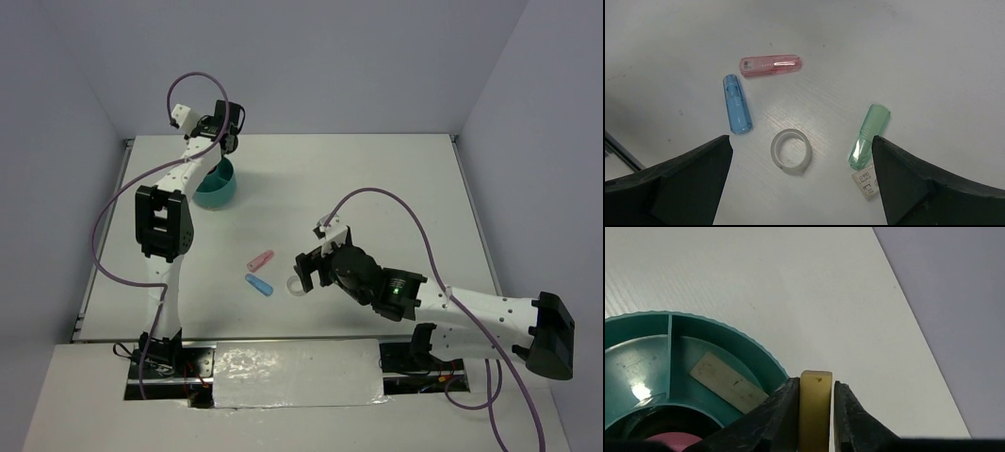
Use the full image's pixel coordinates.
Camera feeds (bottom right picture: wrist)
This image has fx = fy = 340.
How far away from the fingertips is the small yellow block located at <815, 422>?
about 0.017m
